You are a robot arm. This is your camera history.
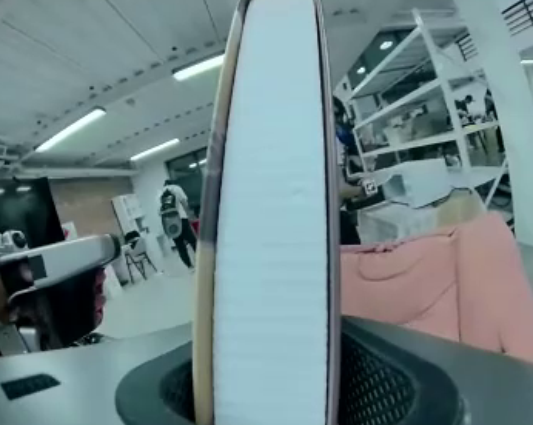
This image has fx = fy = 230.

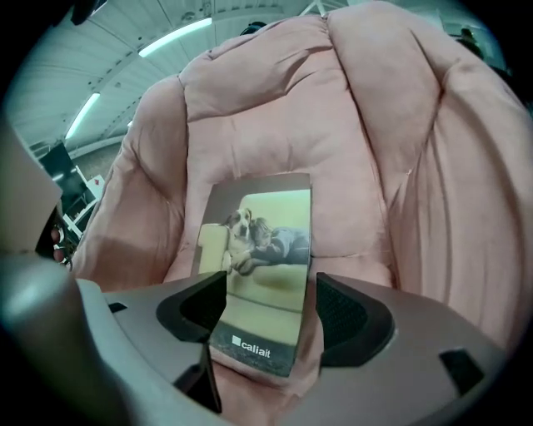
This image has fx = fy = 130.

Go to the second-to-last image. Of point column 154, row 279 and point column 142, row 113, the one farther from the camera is point column 154, row 279.
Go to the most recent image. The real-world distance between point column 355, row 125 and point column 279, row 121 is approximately 0.4 feet.
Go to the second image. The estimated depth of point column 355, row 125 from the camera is 0.4 feet.
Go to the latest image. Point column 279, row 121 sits 0.6 feet from the camera.
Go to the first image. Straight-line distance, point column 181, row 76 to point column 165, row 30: 1.7 feet.
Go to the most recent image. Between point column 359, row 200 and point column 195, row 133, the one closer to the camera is point column 359, row 200.
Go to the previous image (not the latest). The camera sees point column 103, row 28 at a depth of 4.9 feet.
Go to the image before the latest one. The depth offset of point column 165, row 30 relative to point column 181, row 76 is -1.3 feet.
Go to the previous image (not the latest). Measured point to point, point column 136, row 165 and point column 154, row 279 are 9.7 feet apart.
